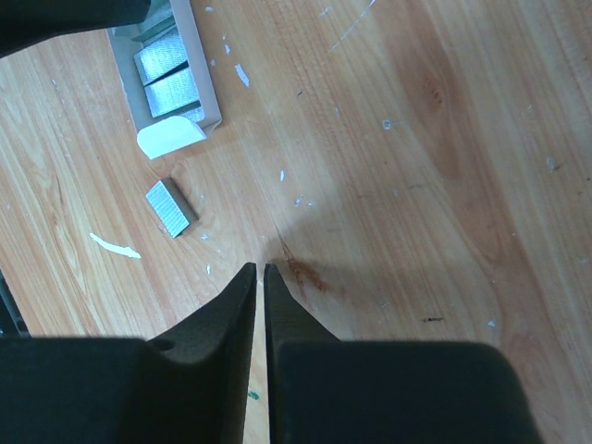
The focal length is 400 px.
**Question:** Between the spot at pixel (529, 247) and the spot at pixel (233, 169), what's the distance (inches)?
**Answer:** 3.9 inches

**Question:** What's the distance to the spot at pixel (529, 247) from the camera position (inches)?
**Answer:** 4.6 inches

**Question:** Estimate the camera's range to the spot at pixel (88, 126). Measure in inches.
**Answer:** 7.0 inches

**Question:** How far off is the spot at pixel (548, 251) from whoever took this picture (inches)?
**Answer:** 4.5 inches

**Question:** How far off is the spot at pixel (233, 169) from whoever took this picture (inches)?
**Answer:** 5.9 inches

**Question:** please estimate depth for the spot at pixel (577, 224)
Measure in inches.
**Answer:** 4.3 inches

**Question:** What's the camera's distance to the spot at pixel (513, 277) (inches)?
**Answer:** 4.7 inches

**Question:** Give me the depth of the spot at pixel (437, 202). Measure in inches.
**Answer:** 4.8 inches

